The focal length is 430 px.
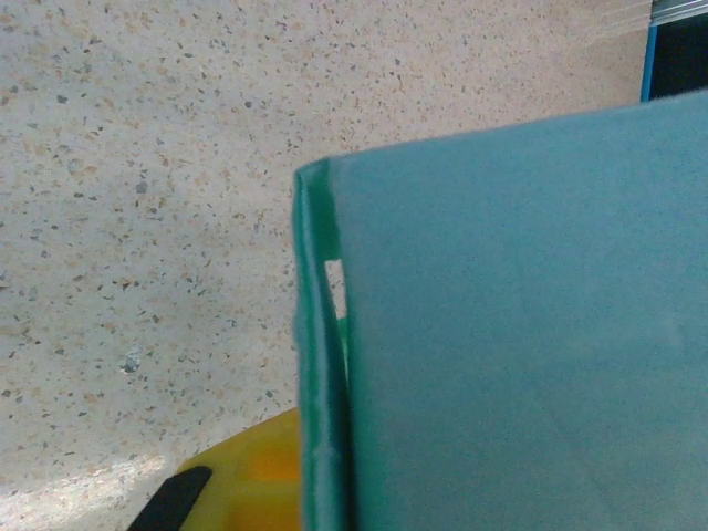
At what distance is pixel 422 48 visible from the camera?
276mm

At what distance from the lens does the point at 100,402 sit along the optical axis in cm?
16.9

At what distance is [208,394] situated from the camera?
0.20 meters

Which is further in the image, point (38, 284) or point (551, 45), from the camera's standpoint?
point (551, 45)

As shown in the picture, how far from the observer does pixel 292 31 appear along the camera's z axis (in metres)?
0.21

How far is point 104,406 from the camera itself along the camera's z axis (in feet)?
0.56

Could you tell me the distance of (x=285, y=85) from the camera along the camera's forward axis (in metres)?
0.21

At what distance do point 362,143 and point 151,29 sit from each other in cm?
12.0

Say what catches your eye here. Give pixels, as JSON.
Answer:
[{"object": "paper box", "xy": [519, 332]}]

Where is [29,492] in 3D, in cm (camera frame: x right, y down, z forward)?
(-11.9, 8.3, 15.6)

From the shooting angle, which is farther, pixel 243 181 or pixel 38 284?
pixel 243 181

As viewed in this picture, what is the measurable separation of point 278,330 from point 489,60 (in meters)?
0.26

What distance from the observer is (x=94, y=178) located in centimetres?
16.0

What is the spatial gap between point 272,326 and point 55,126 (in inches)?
4.90

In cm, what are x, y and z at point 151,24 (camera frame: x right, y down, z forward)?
(-8.0, -9.4, 16.7)

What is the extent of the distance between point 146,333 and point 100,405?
0.105ft

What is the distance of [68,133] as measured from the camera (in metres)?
0.15

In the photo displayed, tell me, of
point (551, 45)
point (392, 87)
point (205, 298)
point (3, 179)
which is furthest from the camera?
point (551, 45)
